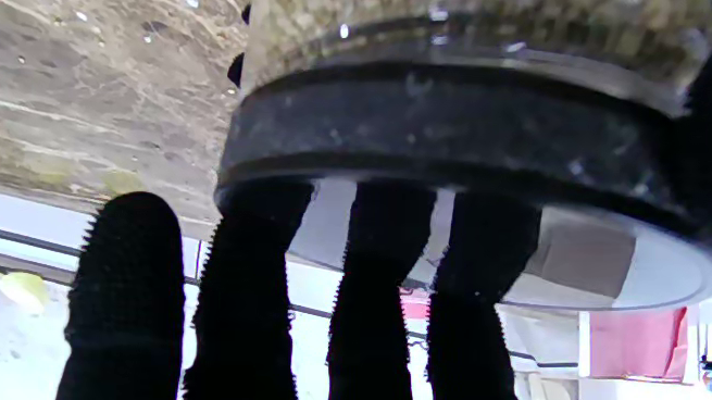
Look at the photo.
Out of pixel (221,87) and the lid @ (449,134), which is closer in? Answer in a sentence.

The closer one is the lid @ (449,134).

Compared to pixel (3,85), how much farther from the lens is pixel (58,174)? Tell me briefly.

Close to 13.2cm.

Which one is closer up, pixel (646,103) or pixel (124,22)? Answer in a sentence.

Pixel (646,103) is nearer.

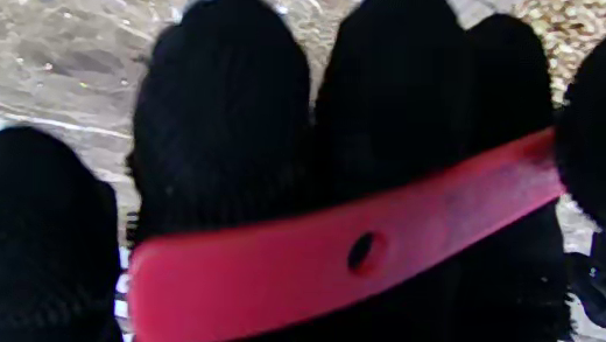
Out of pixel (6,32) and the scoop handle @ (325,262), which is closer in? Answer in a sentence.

The closer one is the scoop handle @ (325,262).

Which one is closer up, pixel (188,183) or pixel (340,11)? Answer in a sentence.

Pixel (188,183) is nearer.

